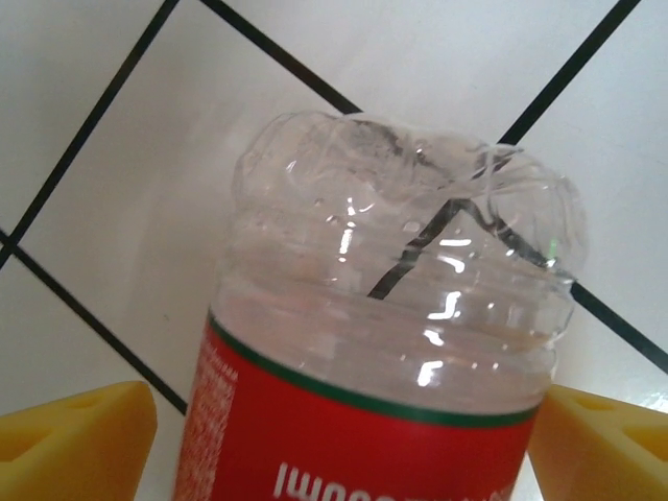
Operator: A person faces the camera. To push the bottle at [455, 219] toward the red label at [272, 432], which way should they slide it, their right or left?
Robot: right
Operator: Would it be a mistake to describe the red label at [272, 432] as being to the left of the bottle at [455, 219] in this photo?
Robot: no
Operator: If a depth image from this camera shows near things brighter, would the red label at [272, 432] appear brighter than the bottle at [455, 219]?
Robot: yes
